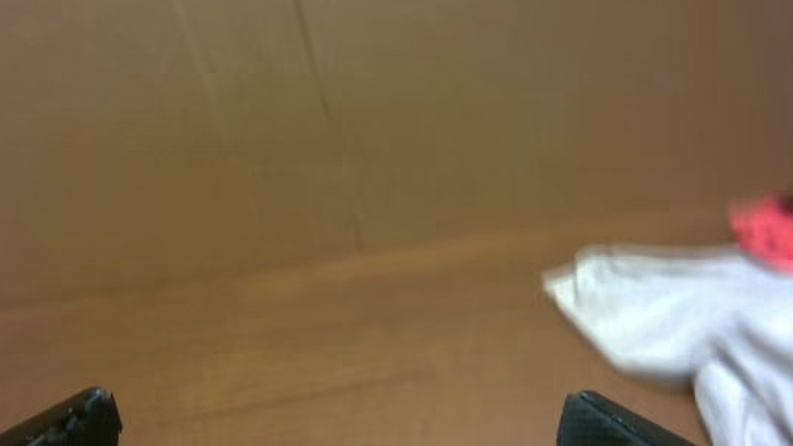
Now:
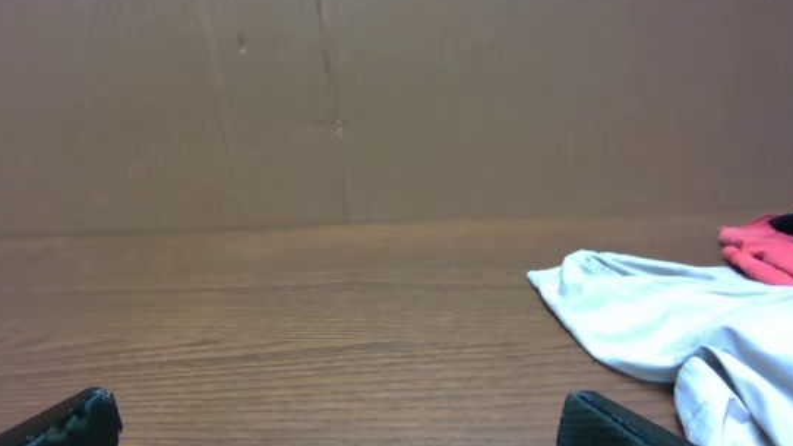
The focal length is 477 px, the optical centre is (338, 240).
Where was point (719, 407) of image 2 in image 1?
[738, 407]
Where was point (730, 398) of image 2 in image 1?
[749, 397]
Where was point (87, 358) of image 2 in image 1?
[134, 417]
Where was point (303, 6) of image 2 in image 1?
[296, 57]
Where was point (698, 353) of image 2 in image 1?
[714, 351]
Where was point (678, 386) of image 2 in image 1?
[697, 389]
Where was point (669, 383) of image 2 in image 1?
[689, 387]
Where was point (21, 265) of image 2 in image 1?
[61, 329]
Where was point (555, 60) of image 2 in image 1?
[543, 76]
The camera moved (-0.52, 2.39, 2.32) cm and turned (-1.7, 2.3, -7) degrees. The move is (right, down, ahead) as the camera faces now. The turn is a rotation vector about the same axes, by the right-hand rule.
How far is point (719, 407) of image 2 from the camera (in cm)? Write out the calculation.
In image 1: (738, 407)
Lens distortion: small
Without the rotation = (738, 407) rotated by (1.7, -2.3, 7) degrees = (681, 431)
Shift in x = 681 - 719 = -38 px
Pixels from centre = 681 - 338 = 343 px
Depth = (focal length · move right - pixels from centre · move ahead) / shift = (477 · (-0.52) - 343 · 2.32) / (-38) = (-248.04 - 795.76) / (-38) = -1043.8 / (-38) = 27.5 cm
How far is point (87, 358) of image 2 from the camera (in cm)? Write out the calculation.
In image 1: (134, 417)
Lens distortion: small
Without the rotation = (134, 417) rotated by (1.7, -2.3, 7) degrees = (94, 377)
Shift in y = 377 - 358 = 19 px
Pixels from centre = 377 - 240 = 137 px
Depth = (focal length · move down - pixels from centre · move ahead) / shift = (477 · 2.39 - 137 · 2.32) / 19 = (1140.03 - 317.84) / 19 = 822.19 / 19 = 43.3 cm
